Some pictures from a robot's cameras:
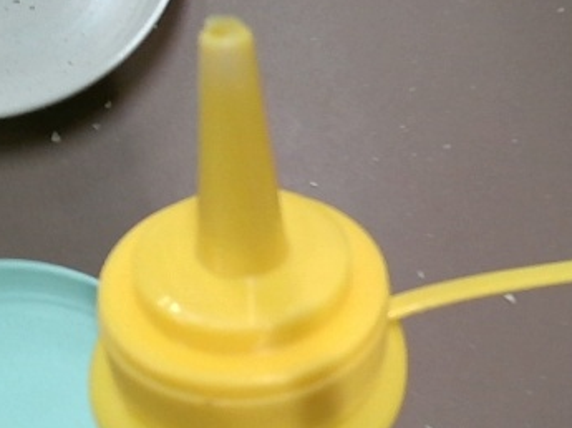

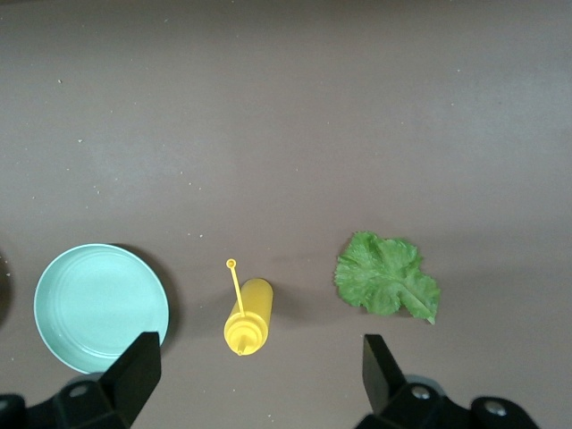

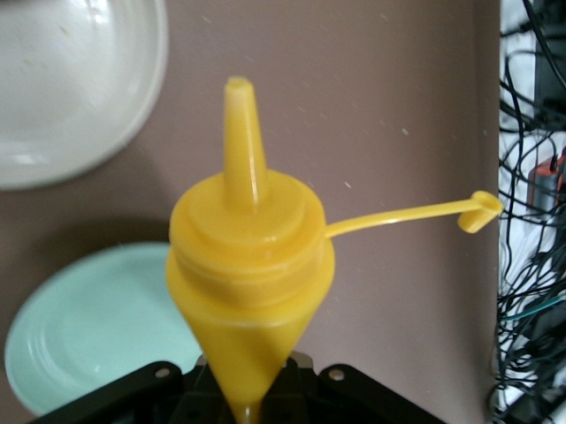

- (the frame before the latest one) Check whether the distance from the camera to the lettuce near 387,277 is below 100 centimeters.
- Yes.
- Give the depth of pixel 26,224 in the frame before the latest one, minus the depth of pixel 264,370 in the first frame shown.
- 43.2 centimeters.
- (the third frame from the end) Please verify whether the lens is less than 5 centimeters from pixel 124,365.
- No.
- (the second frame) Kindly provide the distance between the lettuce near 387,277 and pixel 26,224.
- 54.0 centimeters.
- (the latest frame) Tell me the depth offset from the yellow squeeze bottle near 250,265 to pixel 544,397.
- 80.2 centimeters.
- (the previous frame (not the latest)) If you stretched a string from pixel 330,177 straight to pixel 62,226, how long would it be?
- 40.5 centimeters.
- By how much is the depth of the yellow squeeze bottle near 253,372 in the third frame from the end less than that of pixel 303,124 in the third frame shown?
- 23.5 centimeters.
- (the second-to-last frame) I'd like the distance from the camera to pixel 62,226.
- 51.3 centimeters.
